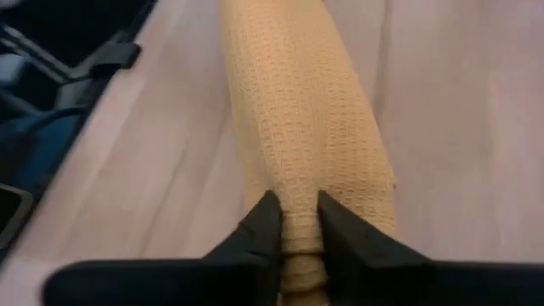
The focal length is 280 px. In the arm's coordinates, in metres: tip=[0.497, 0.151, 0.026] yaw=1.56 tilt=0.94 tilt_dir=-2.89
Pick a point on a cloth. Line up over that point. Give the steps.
Cloth: pixel (312, 150)
Where the gripper would land: (299, 201)
Gap right in the image ≈ 0.009 m
Gap up in the image ≈ 0.016 m
Image right, in the arm's axes = (cos(yaw), sin(yaw)) = (cos(1.56), sin(1.56)) = (0.011, 1.000)
Image up, in the arm's axes = (-sin(yaw), cos(yaw)) = (-1.000, 0.011)
Move = gap right * image right + gap up * image up = 0.009 * (0.011, 1.000) + 0.016 * (-1.000, 0.011) = (-0.016, 0.009) m
Goal = tip + move = (0.497, 0.151) + (-0.016, 0.009) = (0.481, 0.160) m
Distance to move = sqrt((-0.016)^2 + 0.009^2) = 0.018 m
Lined up before the move (within 0.02 m)? 0.018 < 0.02, so yes
